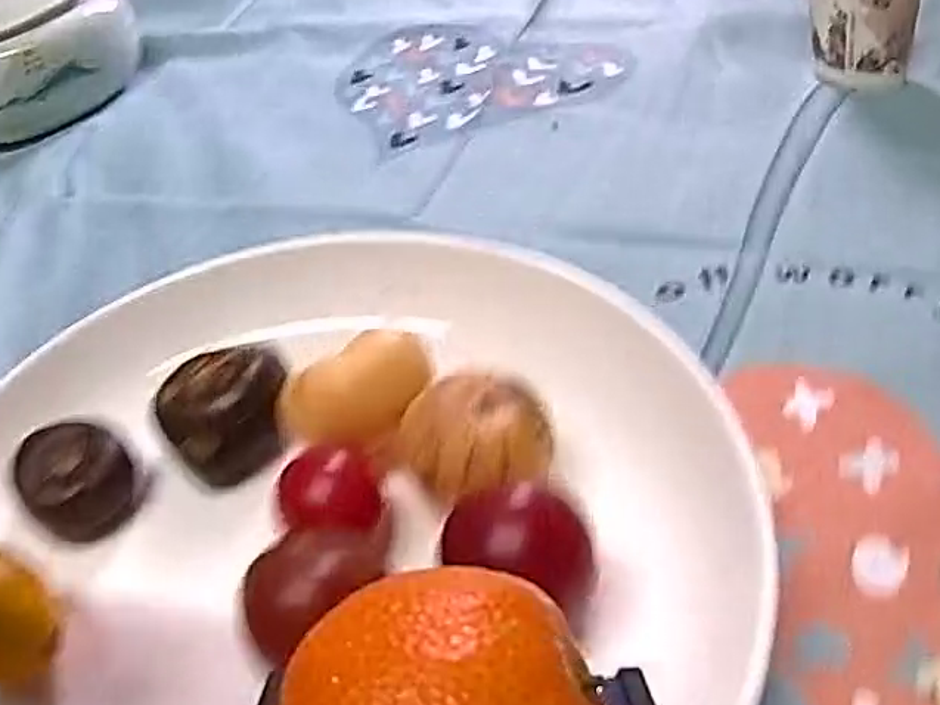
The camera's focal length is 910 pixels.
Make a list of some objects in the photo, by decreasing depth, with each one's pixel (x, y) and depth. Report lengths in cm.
1. red cherry tomato: [329, 485], 23.4 cm
2. red cherry tomato: [527, 531], 20.2 cm
3. red cherry tomato: [295, 581], 20.2 cm

